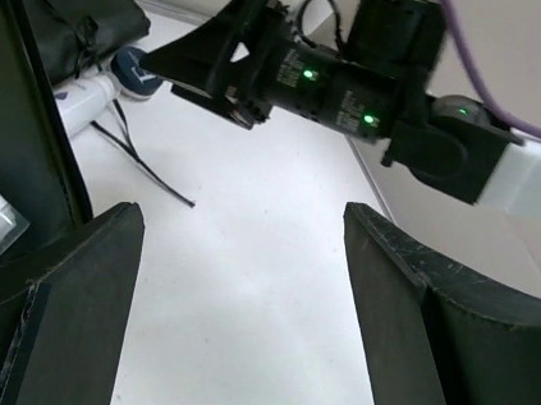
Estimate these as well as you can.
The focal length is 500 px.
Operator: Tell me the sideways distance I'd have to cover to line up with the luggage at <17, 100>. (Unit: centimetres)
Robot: Left by 16.7 cm
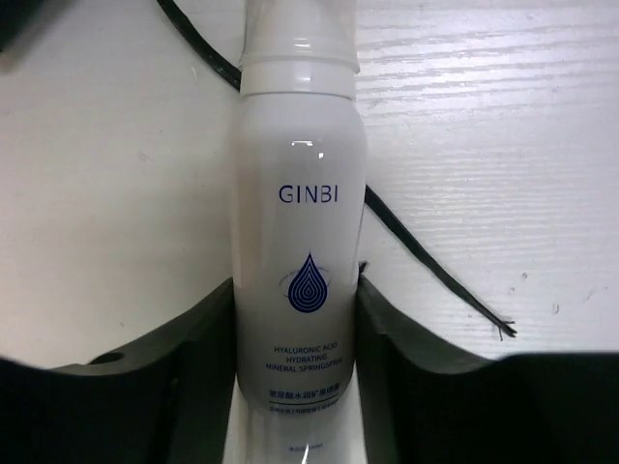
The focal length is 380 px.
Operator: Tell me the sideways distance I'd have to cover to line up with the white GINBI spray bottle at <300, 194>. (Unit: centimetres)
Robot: Right by 0.2 cm
